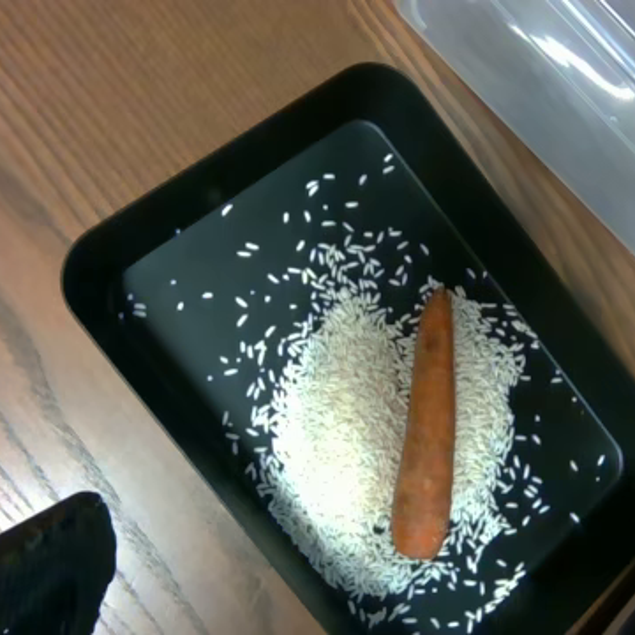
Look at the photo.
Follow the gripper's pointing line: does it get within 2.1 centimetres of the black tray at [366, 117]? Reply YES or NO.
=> NO
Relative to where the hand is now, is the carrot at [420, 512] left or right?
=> right
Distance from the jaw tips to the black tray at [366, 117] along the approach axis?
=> The black tray at [366, 117] is 249 millimetres ahead.
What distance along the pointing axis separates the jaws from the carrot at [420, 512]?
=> I'd say 126 millimetres.
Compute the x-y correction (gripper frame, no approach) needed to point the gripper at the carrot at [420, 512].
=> Move the gripper 19 millimetres right and 123 millimetres down.
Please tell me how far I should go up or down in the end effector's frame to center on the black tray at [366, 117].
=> It's 34 millimetres up.
